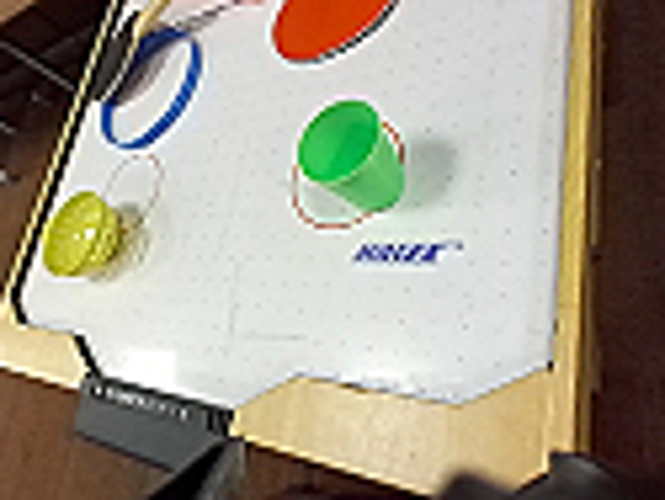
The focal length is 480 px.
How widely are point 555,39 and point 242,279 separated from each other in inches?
14.44

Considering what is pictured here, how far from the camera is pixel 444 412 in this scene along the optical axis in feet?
1.10

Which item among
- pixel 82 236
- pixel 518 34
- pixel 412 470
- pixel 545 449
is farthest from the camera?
pixel 82 236

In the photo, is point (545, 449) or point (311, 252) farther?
point (311, 252)

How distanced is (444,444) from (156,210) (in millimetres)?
466

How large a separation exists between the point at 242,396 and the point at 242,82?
0.40 metres

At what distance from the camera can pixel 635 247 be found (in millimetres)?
996

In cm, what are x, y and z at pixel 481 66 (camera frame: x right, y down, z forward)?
(13.6, -16.8, 43.9)

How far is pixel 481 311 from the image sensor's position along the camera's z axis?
14.32 inches

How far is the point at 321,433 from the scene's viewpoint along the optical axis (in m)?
0.38

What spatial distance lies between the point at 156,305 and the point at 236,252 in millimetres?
126

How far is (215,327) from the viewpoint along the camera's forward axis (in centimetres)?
50.3

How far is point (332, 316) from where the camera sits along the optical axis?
0.43 meters

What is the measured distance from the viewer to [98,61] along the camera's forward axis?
846mm

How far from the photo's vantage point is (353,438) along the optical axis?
1.202ft

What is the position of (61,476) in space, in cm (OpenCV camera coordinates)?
(-95.6, 79.9, 168.5)

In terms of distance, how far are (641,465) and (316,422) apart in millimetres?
794

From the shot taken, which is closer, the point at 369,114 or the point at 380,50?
the point at 369,114

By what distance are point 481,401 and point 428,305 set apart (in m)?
0.09

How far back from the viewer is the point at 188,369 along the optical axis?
50.0 cm

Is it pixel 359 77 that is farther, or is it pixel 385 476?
pixel 359 77

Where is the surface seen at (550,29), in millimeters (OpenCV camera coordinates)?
(188, -191, 415)

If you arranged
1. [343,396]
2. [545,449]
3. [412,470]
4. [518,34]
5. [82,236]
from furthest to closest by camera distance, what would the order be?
[82,236]
[518,34]
[343,396]
[412,470]
[545,449]
